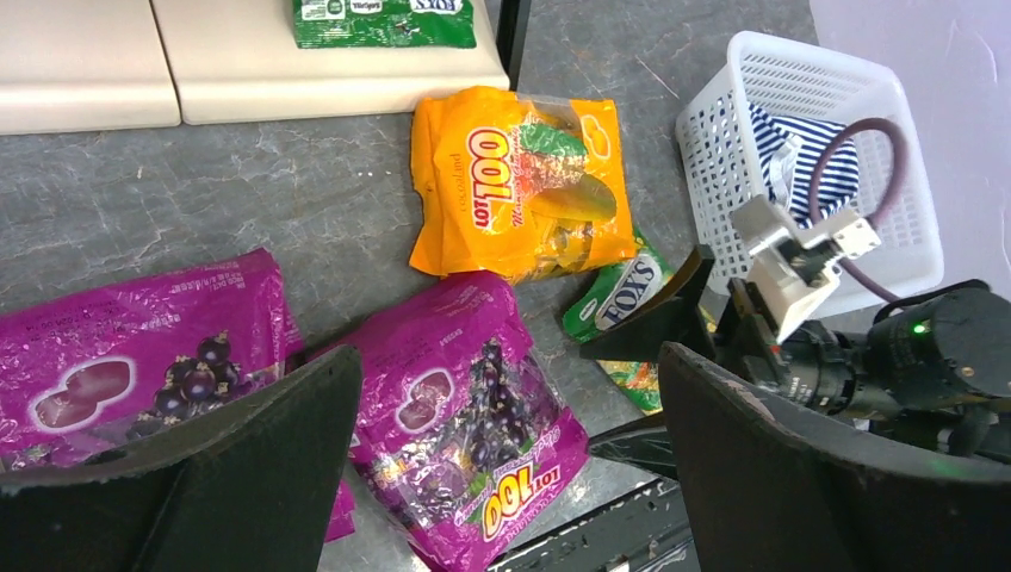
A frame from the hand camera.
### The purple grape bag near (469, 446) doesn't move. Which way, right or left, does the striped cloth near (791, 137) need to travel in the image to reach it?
Left.

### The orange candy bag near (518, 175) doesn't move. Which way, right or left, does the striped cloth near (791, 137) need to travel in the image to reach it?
Left.

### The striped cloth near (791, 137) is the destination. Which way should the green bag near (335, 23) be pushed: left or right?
Right.

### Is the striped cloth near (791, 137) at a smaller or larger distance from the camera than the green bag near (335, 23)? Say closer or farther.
Farther.

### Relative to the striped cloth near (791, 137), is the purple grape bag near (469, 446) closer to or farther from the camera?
Closer.

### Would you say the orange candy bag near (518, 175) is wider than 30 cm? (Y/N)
N.

